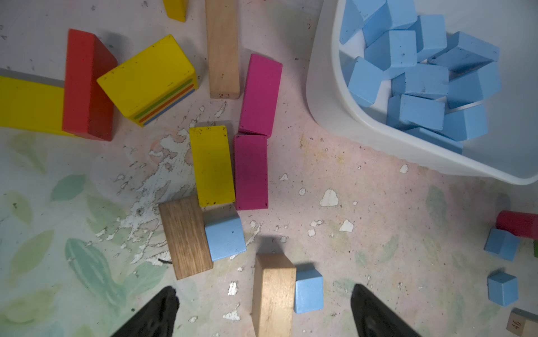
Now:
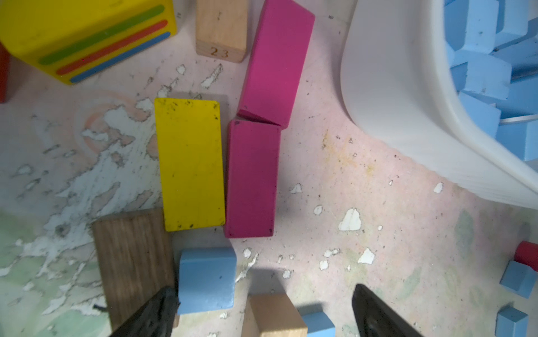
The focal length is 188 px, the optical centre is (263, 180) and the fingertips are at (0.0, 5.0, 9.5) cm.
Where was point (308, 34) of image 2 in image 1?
[279, 75]
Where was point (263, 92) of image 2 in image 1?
[253, 115]
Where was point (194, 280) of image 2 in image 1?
[217, 236]
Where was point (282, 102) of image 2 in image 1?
[266, 120]
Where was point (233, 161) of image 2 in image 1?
[237, 160]
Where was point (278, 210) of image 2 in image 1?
[272, 192]
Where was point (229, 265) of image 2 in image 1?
[237, 224]
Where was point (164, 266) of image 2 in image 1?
[200, 228]
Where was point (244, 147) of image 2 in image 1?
[243, 151]
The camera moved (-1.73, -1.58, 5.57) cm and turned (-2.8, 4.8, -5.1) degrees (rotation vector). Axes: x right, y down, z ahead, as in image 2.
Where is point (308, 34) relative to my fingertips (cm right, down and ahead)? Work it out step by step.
Match in image 1: (279, 75)
Lens distortion: small
With the camera's turn undone = (279, 75) rotated by (2.8, -4.8, 5.1) degrees = (273, 64)
Parallax in x = 273 - 308 = -35 px
Pixels from centre = 273 - 263 = 10 px
Depth = (focal length * move right - pixels from centre * move ahead) / parallax = (188 * (-1.73) - 10 * 5.57) / (-35) = (-325.24 - 55.7) / (-35) = -380.94 / (-35) = 10.9 cm
Right of the camera ~ 2.6 cm
Down from the camera ~ -7.9 cm
From the fingertips = (right, down, depth) - fingertips = (2.6, -7.9, 10.9) - (0.0, 5.0, 9.5) = (2.6, -12.9, 1.4) cm
Between the fingers? no
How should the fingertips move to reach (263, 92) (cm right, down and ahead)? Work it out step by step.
Match in image 1: (253, 115)
Lens distortion: small
With the camera's turn undone = (253, 115) rotated by (2.8, -4.8, 5.1) degrees = (243, 103)
Parallax in x = 243 - 263 = -20 px
Pixels from centre = 243 - 263 = -20 px
Depth = (focal length * move right - pixels from centre * move ahead) / parallax = (188 * (-1.73) - (-20) * 5.57) / (-20) = (-325.24 - (-111.4)) / (-20) = -213.84 / (-20) = 10.7 cm
Right of the camera ~ 0.0 cm
Down from the camera ~ -4.7 cm
From the fingertips = (right, down, depth) - fingertips = (0.0, -4.7, 10.7) - (0.0, 5.0, 9.5) = (0.0, -9.7, 1.2) cm
Between the fingers? no
